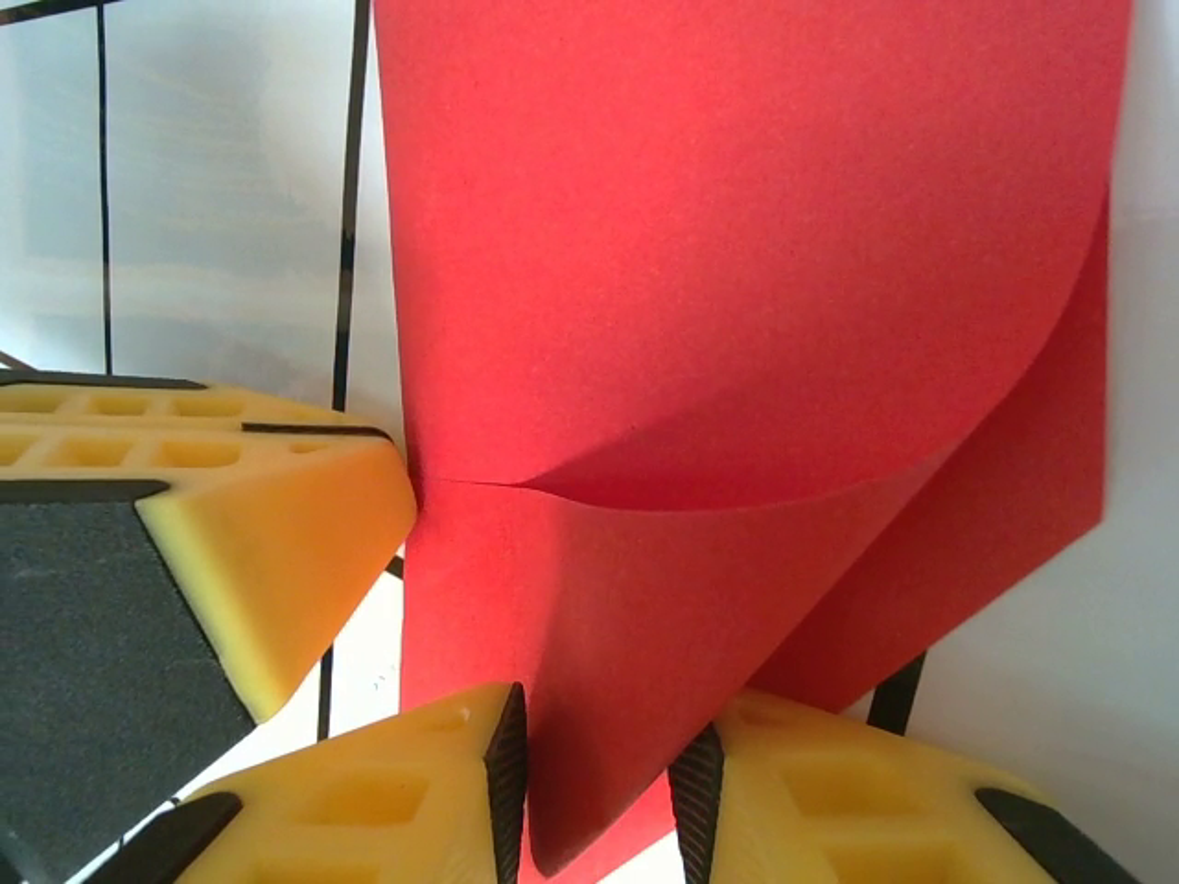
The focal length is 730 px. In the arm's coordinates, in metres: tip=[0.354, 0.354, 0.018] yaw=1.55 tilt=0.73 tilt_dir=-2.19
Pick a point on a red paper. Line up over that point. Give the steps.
Red paper: at (734, 256)
Going straight down, the gripper lands at: (605, 718)
Error right in the image: about 0.017 m
Error up in the image: about 0.056 m
Image right, in the arm's axes = (cos(yaw), sin(yaw)) = (cos(1.55), sin(1.55)) = (0.021, 1.000)
Image up, in the arm's axes = (-sin(yaw), cos(yaw)) = (-1.000, 0.021)
Move = error right * image right + error up * image up = 0.017 * (0.021, 1.000) + 0.056 * (-1.000, 0.021) = (-0.056, 0.018) m
New position = tip + move = (0.354, 0.354) + (-0.056, 0.018) = (0.298, 0.372) m
Length of the move = sqrt((-0.056)^2 + 0.018^2) = 0.059 m
Lined up before the move (within 0.02 m)? 0.059 >= 0.02, so no
